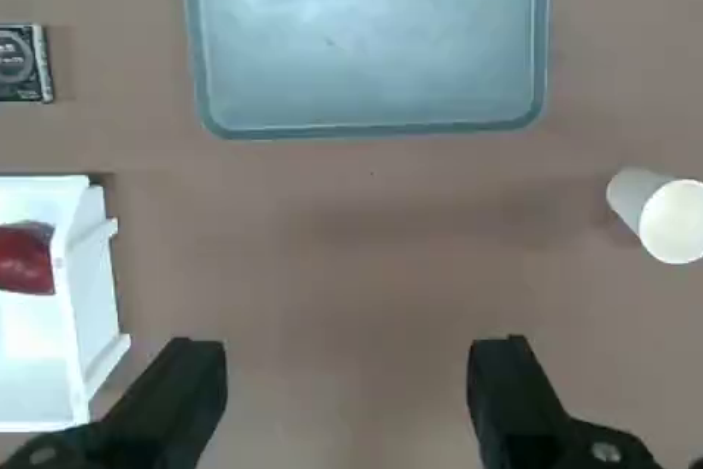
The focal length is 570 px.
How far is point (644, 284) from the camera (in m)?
0.630
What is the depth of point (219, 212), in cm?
60.0
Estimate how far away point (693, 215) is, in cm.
49.8
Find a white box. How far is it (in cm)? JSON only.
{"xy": [5, 362], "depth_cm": 62.0}
